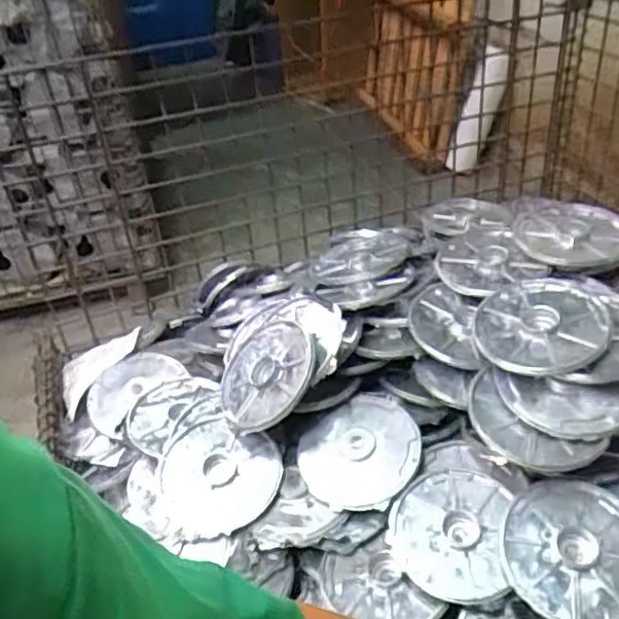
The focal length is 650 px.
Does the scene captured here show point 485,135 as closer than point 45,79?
Yes

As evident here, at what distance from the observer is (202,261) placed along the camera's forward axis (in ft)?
3.699

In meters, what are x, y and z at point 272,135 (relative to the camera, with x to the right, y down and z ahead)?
(-0.059, -0.280, 1.042)

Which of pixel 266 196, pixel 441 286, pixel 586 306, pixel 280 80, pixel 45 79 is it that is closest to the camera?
pixel 586 306

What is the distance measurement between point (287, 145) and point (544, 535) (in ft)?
2.271

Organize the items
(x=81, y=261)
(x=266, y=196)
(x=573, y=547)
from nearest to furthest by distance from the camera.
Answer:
1. (x=573, y=547)
2. (x=266, y=196)
3. (x=81, y=261)

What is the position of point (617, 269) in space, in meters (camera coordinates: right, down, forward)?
(0.393, -0.051, 0.826)

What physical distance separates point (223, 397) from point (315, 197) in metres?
0.442

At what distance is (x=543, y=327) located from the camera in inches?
27.14

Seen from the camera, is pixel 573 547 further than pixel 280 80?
No

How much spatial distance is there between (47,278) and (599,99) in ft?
4.601

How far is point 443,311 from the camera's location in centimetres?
78.5

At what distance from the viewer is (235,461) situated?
751mm

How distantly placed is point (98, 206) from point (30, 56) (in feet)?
1.246

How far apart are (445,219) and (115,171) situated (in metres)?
0.943

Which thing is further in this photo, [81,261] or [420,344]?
[81,261]

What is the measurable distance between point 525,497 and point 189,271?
27.18 inches

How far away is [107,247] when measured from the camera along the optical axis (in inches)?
68.12

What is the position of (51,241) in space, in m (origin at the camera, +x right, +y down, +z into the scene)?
(-0.679, -0.180, 1.705)

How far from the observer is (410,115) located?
1.156 meters

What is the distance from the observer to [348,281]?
33.27 inches

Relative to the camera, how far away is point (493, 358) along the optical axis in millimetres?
680

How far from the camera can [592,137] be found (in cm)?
129.4
